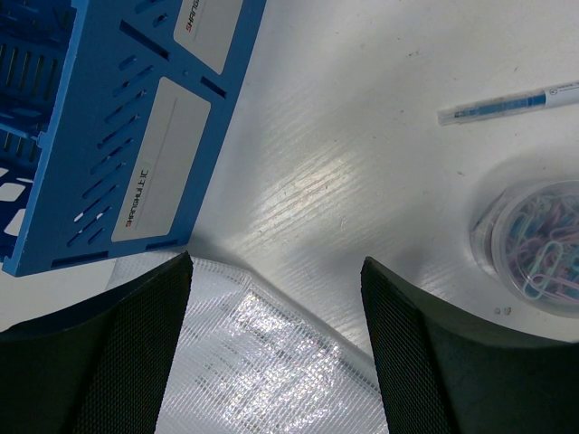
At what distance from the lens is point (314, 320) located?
232 mm

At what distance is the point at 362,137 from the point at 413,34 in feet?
0.22

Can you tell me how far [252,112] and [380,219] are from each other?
0.362 feet

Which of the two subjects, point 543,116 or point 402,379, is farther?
point 543,116

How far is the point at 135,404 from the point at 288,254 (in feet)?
0.49

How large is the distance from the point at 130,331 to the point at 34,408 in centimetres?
3.2

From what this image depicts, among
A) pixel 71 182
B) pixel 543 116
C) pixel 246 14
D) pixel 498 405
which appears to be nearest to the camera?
pixel 498 405

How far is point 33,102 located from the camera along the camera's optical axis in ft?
0.93

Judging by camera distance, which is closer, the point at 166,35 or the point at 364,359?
the point at 166,35

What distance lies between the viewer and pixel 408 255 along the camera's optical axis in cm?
21.6

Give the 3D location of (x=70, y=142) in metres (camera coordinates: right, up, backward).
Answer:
(-0.084, 0.030, -0.136)

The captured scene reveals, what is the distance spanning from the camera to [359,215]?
223 millimetres

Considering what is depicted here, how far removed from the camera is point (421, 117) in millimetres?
211

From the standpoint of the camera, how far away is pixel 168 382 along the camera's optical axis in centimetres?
25.9

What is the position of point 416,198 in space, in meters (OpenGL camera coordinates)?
(0.077, 0.013, -0.213)

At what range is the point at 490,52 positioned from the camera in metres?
0.20

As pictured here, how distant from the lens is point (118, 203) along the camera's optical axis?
17.3 centimetres
